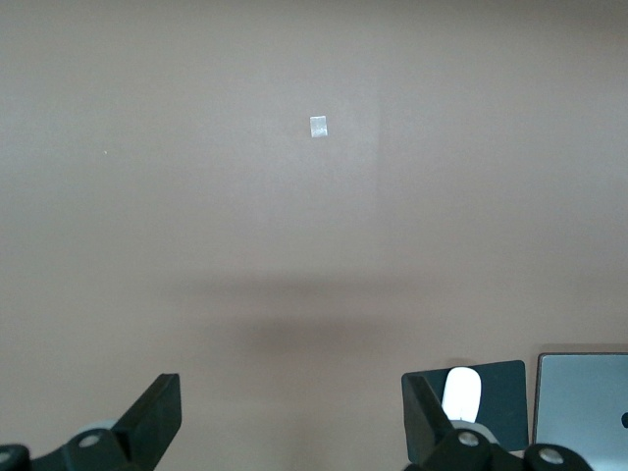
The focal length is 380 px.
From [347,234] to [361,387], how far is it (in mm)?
257

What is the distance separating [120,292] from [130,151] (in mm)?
224

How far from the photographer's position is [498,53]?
56.5cm

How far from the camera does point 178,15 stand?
0.555 meters

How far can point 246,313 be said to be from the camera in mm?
612

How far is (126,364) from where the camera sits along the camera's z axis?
2.041 ft

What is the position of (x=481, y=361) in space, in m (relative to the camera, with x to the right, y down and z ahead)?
(0.272, 0.202, 0.627)

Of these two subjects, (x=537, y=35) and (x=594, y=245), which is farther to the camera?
(x=594, y=245)

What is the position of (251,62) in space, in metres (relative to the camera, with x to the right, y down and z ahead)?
(-0.098, -0.265, 0.564)

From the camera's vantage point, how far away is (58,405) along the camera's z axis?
2.067 ft

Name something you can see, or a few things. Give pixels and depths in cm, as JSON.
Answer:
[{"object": "white mouse", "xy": [463, 393], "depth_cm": 61.5}, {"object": "closed silver laptop", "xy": [584, 406], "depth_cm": 62.9}]

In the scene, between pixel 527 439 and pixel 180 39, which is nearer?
pixel 180 39

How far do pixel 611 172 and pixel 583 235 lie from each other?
105 mm

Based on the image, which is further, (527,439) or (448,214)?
(527,439)

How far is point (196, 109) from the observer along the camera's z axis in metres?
0.573

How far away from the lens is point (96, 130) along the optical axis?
1.889ft

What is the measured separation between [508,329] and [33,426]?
2.649ft

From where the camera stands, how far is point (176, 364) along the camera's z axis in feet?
2.042
